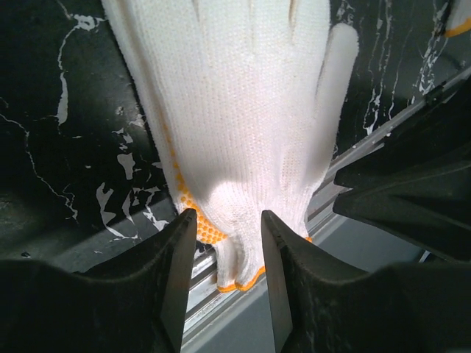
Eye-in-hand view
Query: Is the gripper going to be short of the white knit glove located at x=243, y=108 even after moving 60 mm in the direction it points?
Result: No.
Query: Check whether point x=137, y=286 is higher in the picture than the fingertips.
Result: No.
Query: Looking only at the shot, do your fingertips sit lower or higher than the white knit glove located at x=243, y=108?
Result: Lower.
